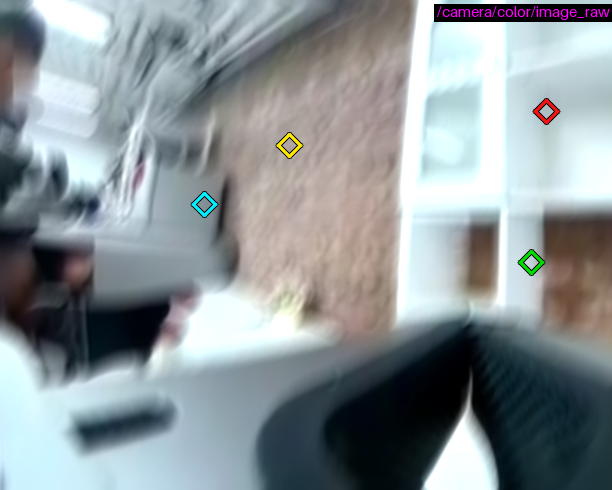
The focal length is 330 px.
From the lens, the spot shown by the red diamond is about 690 millimeters away.
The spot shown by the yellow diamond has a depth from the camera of 2032 millimeters.
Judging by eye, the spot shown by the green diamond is 689 millimeters from the camera.
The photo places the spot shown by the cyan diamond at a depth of 2721 millimeters.
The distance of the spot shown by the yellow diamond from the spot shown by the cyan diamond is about 988 millimeters.
